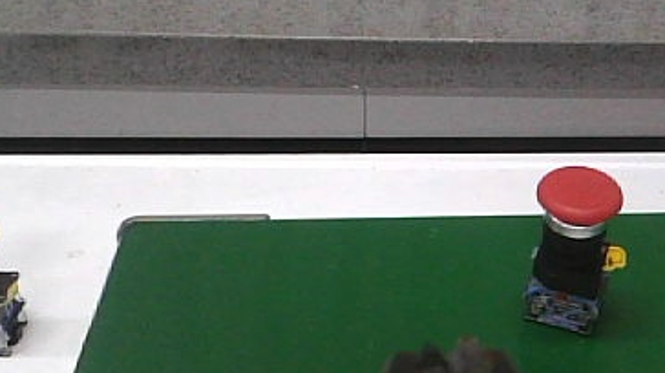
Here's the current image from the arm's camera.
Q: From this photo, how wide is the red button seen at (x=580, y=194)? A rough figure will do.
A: 4 cm
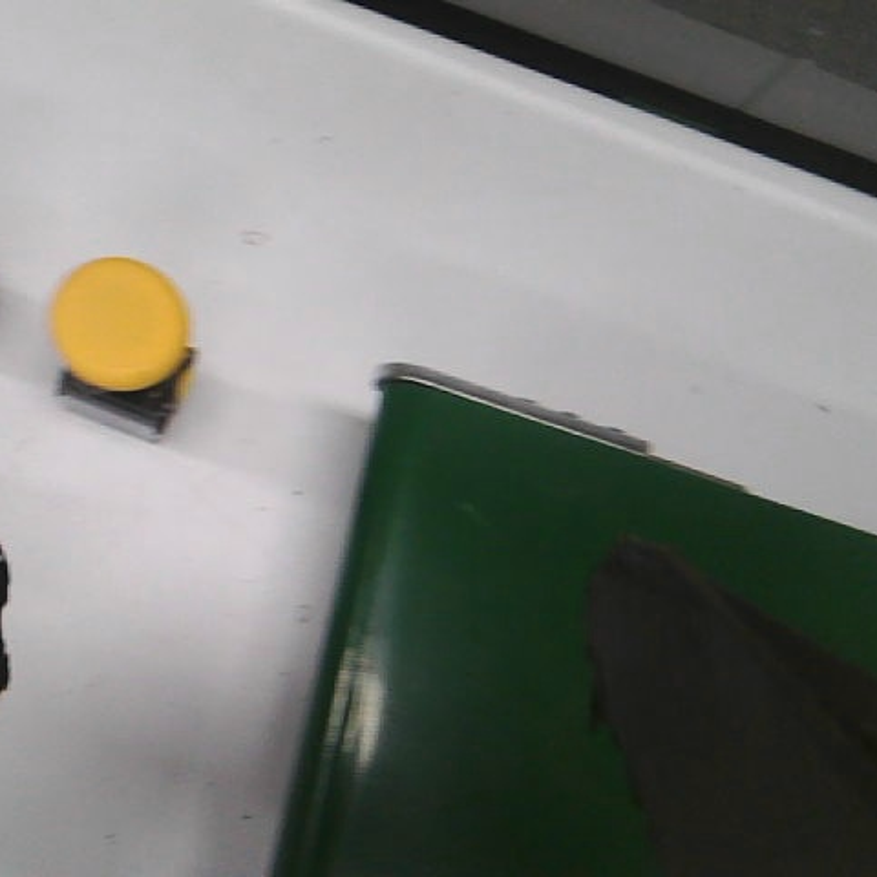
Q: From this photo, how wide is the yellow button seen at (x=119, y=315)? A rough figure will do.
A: 4 cm
